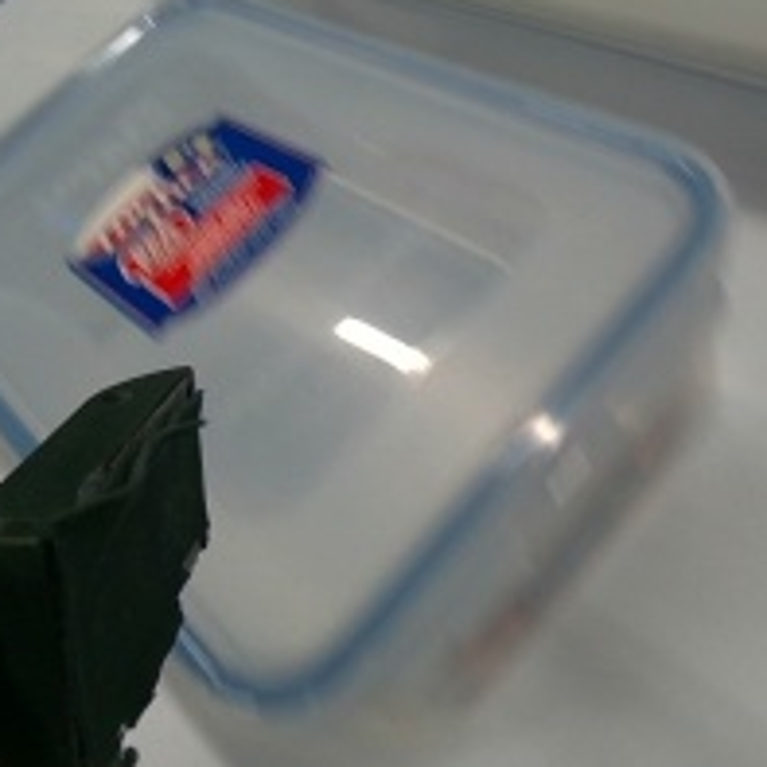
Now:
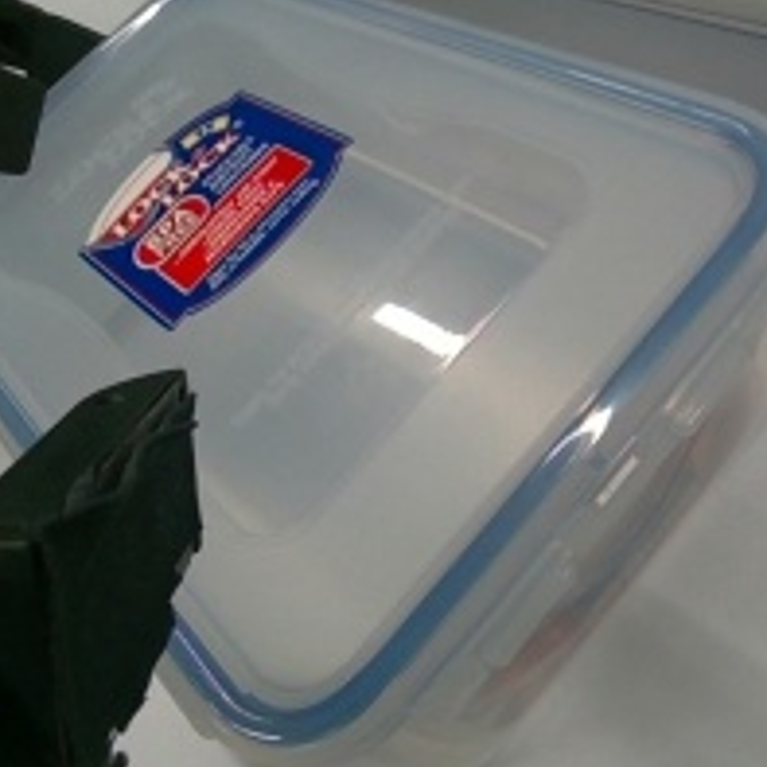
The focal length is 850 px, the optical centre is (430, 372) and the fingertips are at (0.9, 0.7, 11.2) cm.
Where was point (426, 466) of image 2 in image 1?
[393, 466]
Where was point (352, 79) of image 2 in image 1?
[327, 106]
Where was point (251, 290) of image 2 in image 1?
[232, 302]
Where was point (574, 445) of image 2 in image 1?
[532, 447]
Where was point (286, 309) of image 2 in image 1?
[263, 321]
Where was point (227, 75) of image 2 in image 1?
[208, 99]
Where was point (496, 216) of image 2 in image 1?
[459, 236]
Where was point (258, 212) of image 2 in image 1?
[240, 229]
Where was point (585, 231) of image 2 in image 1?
[539, 252]
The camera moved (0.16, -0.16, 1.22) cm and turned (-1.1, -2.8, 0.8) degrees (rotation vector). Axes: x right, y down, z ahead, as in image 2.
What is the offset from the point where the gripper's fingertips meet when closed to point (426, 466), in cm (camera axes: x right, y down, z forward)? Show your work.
Match in image 1: (393, 466)
Lens distortion: small
Corrected for the turn = (393, 466) rotated by (1.1, 2.8, -0.8) degrees = (436, 450)
Shift in y = 450 - 466 = -16 px
Pixels from centre = 450 - 372 = 78 px
Depth = (focal length × move down - pixels from centre × move ahead) / shift = (850 × (-0.16) - 78 × 1.22) / (-16) = (-136 - 95.16) / (-16) = -231.16 / (-16) = 14.4 cm
Right of the camera = (x - centre x) × depth / focal length = (426 - 430) × 14.4 / 850 = -0.1 cm
Down from the camera = (y - centre y) × depth / focal length = (466 - 372) × 14.4 / 850 = 1.6 cm
From the fingertips = (right, down, depth) - fingertips = (-0.1, 1.6, 14.4) - (0.9, 0.7, 11.2) = (-1.0, 0.9, 3.2) cm
Between the fingers? no
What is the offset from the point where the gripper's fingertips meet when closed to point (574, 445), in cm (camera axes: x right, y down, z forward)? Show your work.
Match in image 1: (532, 447)
Lens distortion: small
Corrected for the turn = (532, 447) rotated by (1.1, 2.8, -0.8) degrees = (575, 429)
Shift in y = 429 - 445 = -16 px
Pixels from centre = 429 - 372 = 57 px
Depth = (focal length × move down - pixels from centre × move ahead) / shift = (850 × (-0.16) - 57 × 1.22) / (-16) = (-136 - 69.54) / (-16) = -205.54 / (-16) = 12.8 cm
Right of the camera = (x - centre x) × depth / focal length = (574 - 430) × 12.8 / 850 = 2.2 cm
Down from the camera = (y - centre y) × depth / focal length = (445 - 372) × 12.8 / 850 = 1.1 cm
From the fingertips = (right, down, depth) - fingertips = (2.2, 1.1, 12.8) - (0.9, 0.7, 11.2) = (1.3, 0.4, 1.6) cm
Between the fingers? maybe
